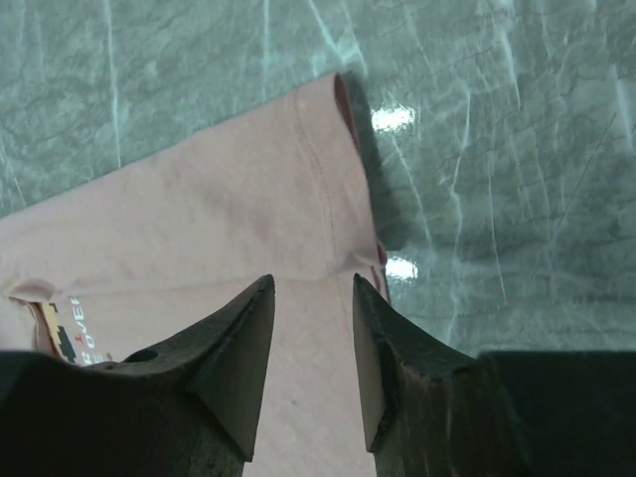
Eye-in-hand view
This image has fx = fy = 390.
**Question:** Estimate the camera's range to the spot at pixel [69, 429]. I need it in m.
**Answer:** approx. 0.039 m

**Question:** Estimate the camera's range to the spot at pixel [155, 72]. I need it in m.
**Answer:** approx. 0.213 m

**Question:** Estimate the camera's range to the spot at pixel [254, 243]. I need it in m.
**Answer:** approx. 0.198 m

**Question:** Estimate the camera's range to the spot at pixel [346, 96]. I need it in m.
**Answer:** approx. 0.157 m

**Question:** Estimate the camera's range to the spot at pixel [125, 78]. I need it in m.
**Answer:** approx. 0.226 m

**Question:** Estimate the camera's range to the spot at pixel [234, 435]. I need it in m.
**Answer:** approx. 0.089 m

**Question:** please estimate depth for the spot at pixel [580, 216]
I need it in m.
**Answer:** approx. 0.134 m

